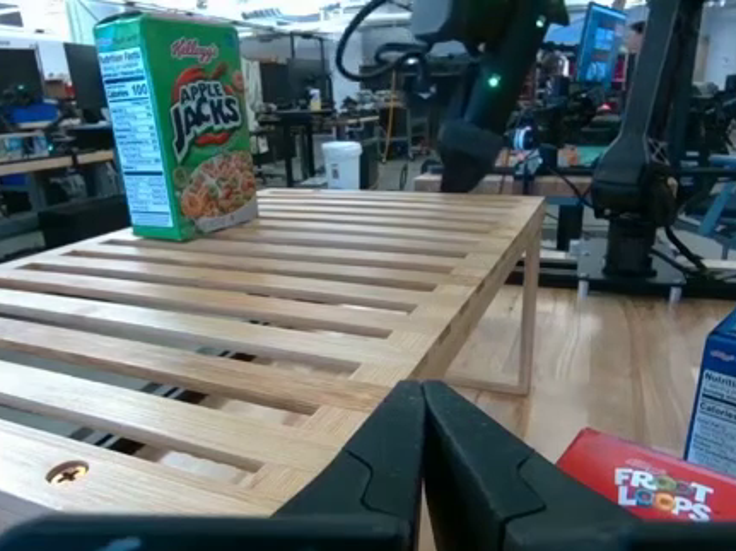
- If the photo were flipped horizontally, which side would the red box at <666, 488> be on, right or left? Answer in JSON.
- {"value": "left"}
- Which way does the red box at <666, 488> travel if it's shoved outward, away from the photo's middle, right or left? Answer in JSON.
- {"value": "right"}
